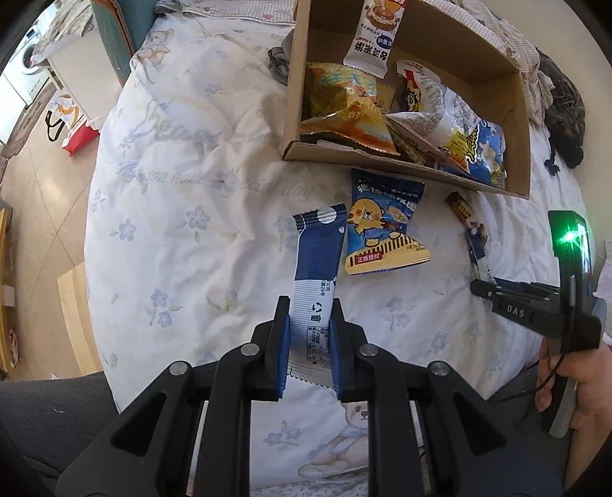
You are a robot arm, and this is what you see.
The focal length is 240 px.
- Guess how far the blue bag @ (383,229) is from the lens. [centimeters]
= 18.4
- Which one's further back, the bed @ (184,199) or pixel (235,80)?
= pixel (235,80)
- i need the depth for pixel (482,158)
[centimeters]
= 19.9
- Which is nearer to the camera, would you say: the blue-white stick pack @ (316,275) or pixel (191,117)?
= blue-white stick pack @ (316,275)
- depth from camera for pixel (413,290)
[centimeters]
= 20.8
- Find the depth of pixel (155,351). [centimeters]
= 15.3
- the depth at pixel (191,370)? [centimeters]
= 6.6
